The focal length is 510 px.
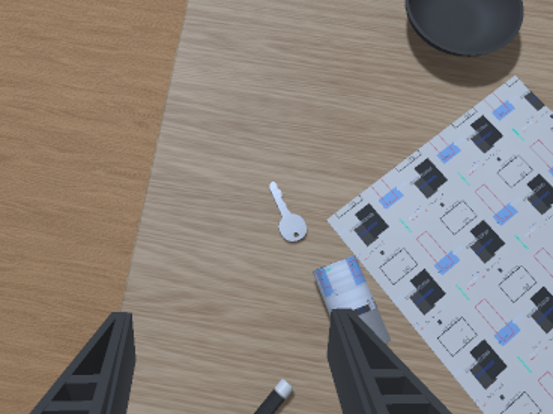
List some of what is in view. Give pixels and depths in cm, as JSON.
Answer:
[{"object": "key", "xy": [287, 219], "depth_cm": 40.1}, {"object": "battery", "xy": [350, 291], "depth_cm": 36.5}, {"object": "bowl", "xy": [463, 5], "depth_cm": 46.0}]

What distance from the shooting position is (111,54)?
4.394 feet

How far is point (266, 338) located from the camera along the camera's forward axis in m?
0.384

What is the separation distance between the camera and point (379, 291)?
15.76 inches

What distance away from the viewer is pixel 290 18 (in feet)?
1.455

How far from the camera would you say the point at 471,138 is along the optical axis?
17.16 inches

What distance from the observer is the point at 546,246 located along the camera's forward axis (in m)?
0.422

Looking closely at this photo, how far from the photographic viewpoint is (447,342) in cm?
39.8
